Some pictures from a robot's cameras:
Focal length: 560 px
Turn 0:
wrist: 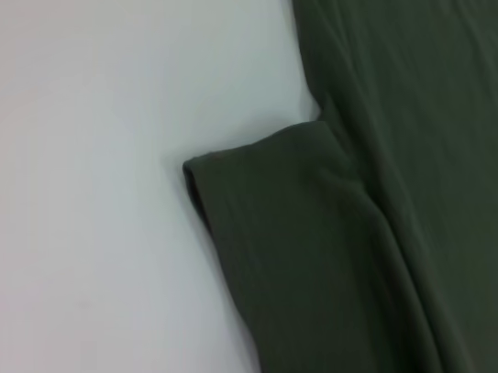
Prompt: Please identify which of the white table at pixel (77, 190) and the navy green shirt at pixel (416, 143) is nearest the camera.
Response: The white table.

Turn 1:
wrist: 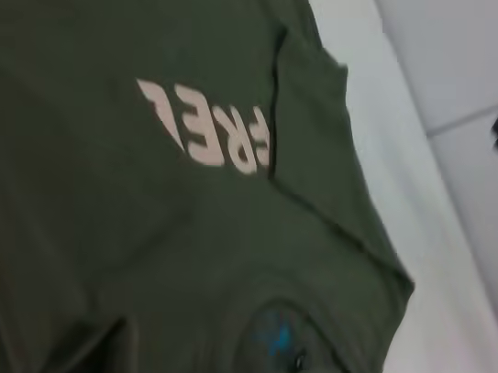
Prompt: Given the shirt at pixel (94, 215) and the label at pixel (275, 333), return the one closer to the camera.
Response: The shirt.

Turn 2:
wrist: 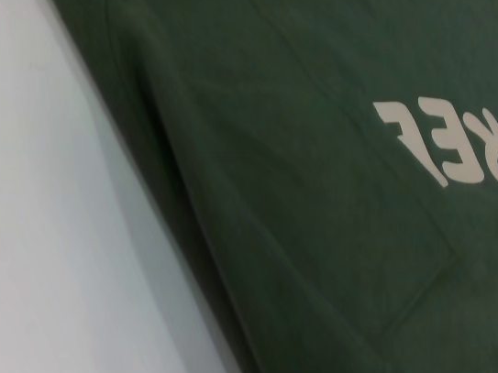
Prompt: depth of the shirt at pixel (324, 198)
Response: 239 mm.

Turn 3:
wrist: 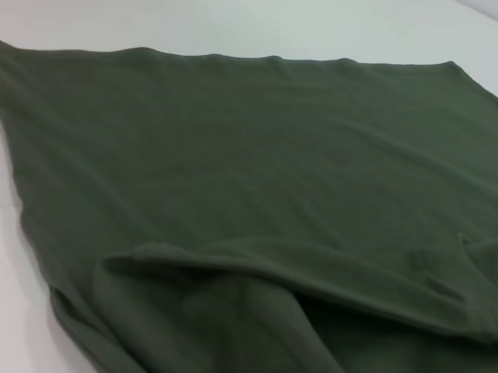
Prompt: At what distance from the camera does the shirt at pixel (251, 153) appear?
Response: 403 mm.

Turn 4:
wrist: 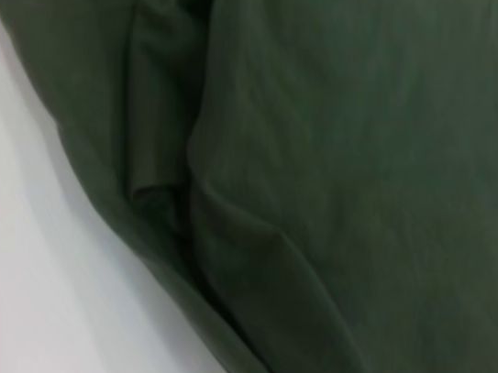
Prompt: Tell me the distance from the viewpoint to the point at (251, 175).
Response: 221 mm.

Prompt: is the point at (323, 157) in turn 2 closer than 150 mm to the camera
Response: Nope.

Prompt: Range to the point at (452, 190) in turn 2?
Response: 294 mm.

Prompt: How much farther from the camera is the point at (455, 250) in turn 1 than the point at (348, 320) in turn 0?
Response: 537 mm.

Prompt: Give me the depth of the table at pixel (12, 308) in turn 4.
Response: 191 mm.

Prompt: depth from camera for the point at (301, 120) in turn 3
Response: 466 mm.

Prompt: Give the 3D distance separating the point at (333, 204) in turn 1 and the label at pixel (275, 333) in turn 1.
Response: 168 mm.

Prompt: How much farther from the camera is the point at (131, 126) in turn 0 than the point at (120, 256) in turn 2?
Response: 36 mm.

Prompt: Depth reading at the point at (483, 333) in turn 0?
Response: 270 mm.

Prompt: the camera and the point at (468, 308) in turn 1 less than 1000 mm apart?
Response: Yep.

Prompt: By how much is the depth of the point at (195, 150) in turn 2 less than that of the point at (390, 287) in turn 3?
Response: 101 mm.

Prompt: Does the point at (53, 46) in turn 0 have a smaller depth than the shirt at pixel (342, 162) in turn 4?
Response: Yep.

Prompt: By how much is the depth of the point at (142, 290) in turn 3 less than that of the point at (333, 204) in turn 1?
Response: 212 mm.

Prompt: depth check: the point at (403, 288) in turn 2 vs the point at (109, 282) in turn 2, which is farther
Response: The point at (403, 288) in turn 2.

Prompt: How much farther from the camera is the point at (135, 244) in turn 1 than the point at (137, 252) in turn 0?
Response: 71 mm.

